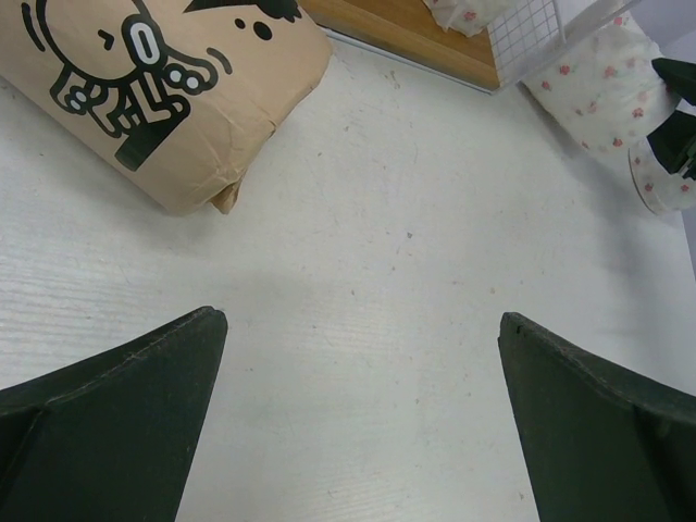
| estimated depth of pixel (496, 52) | 43.7 cm |
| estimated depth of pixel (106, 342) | 21.3 cm |
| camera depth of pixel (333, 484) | 25.8 cm |
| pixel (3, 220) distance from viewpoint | 20.3 cm |
